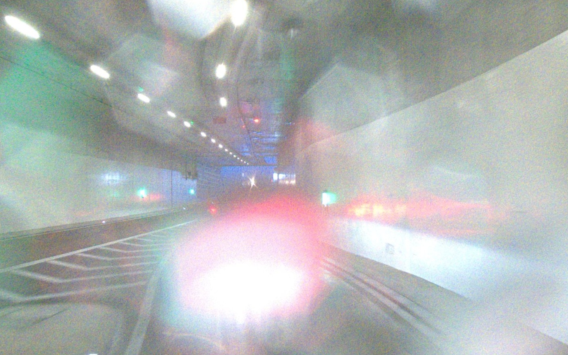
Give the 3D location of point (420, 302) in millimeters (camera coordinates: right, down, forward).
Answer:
(1965, 1711, 9852)

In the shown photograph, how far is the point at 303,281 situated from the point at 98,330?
17.0ft

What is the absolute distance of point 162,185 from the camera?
53113mm

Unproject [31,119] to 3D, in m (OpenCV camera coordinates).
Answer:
(-9.55, -2.07, 26.68)

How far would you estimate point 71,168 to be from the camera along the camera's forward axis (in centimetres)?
3117

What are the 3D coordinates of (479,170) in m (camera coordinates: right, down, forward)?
(2.70, -0.09, 9.48)

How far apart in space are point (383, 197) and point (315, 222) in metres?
8.08

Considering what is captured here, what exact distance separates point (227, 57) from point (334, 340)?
42.3 ft

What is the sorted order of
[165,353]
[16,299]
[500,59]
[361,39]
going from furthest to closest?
[361,39], [16,299], [500,59], [165,353]

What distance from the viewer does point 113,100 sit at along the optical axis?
2804 centimetres

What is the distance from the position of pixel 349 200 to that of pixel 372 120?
9.47ft

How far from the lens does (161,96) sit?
1057 inches

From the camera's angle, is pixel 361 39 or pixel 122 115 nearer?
pixel 361 39

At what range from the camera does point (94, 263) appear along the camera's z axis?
599 inches

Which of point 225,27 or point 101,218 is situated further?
point 101,218

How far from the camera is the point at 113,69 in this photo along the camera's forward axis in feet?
68.6

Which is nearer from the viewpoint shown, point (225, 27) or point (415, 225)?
point (415, 225)

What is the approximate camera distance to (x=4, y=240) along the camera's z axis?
22.0 metres

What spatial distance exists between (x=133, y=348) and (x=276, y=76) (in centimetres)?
1601

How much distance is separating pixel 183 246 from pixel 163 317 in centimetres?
1176

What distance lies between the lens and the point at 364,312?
9.11 m

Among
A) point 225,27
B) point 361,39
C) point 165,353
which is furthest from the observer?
point 361,39

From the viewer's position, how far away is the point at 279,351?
693 cm
